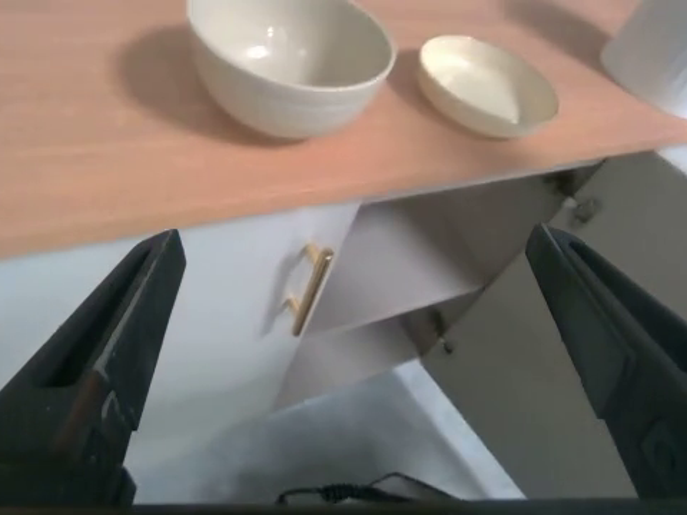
the spot at (209,209) z distance from camera ... 30cm.
sensor-to-spot at (284,352) distance ... 61cm.
camera depth of the spot at (417,136) ... 40cm.
the spot at (354,422) observed depth ... 102cm.
the spot at (86,173) camera depth ... 28cm.
line length the spot at (417,136) to the spot at (86,173) ... 25cm.
the spot at (142,231) range from camera ... 28cm.
